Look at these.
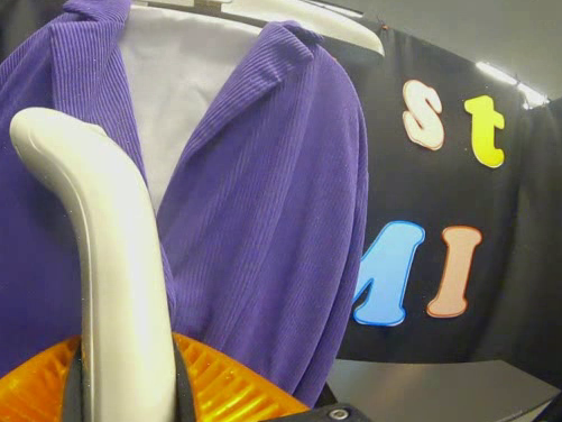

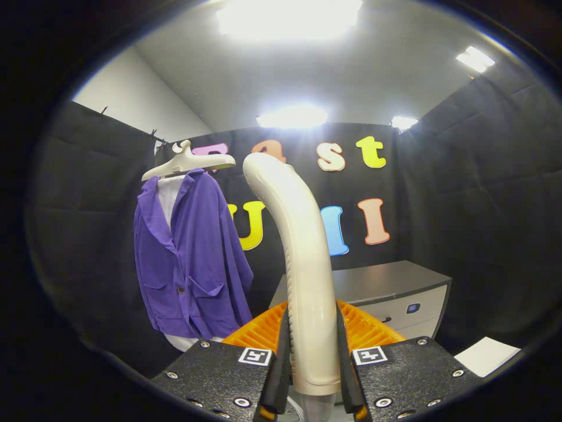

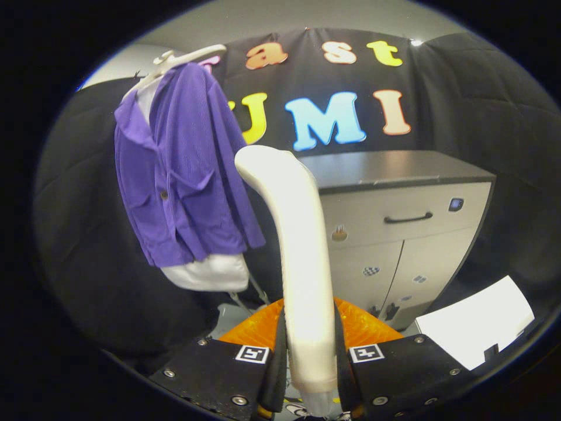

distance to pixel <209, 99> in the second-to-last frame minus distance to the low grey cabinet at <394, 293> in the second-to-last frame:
2.122 m
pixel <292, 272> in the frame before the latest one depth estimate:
0.119 m
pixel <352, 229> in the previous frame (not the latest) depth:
0.991 m
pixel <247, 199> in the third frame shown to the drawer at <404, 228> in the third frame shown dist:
0.356 m
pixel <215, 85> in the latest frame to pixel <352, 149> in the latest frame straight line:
0.686 m
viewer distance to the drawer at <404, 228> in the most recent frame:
0.354 m
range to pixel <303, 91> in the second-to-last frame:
2.425 m
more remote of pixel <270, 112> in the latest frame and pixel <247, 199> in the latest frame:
pixel <270, 112> in the latest frame
